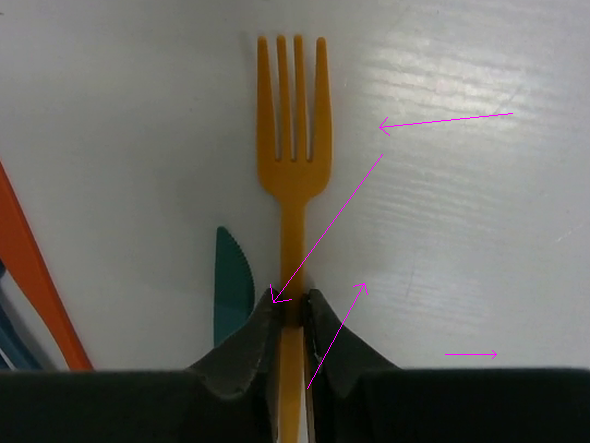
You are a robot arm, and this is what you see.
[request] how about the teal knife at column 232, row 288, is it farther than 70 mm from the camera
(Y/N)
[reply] Y.
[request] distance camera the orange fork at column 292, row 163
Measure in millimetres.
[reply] Approx. 130 mm.
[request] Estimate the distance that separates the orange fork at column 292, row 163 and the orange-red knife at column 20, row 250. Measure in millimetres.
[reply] Approx. 99 mm.
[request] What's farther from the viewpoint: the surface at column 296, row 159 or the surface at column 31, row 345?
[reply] The surface at column 31, row 345.
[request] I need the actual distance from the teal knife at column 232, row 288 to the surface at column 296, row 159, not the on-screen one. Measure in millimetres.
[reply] Approx. 51 mm.
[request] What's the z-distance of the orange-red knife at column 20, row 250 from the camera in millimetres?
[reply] Approx. 146 mm.
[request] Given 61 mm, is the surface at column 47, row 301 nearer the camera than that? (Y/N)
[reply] N.
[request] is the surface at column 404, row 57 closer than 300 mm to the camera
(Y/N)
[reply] Y.
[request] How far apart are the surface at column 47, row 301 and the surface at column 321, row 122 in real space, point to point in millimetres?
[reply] Approx. 116 mm.
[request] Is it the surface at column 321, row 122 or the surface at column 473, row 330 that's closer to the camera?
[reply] The surface at column 321, row 122.
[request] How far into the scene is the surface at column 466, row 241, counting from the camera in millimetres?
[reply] Approx. 140 mm.
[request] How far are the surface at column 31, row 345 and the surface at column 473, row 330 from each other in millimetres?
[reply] Approx. 165 mm.
